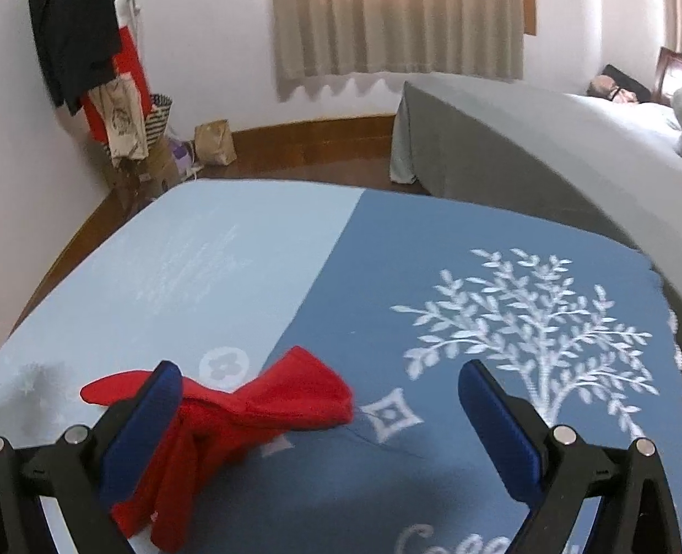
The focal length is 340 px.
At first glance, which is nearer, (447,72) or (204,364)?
(204,364)

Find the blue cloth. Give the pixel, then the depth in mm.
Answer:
(431, 242), 283 mm

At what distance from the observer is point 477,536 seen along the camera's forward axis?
0.376ft

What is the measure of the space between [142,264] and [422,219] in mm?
273

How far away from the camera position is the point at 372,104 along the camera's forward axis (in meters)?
1.84

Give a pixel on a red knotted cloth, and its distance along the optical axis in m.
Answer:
[232,423], 0.147 m

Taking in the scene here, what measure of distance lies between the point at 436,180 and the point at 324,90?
982mm

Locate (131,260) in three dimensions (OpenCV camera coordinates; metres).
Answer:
(-0.210, -0.016, 0.293)

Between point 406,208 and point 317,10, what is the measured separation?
169.5cm

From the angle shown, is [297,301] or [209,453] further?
[297,301]

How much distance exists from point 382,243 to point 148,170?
1.48 meters

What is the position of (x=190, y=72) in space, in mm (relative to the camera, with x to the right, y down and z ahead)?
(-846, -1178, 1541)

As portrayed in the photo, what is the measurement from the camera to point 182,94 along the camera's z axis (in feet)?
5.32

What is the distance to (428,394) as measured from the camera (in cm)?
17.9

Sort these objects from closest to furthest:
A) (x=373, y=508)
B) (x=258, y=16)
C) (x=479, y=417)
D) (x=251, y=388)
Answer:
(x=479, y=417), (x=373, y=508), (x=251, y=388), (x=258, y=16)

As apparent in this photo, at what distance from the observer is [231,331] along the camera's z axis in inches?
8.73

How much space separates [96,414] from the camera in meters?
0.17

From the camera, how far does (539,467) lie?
0.06 metres

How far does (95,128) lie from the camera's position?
2.986 feet
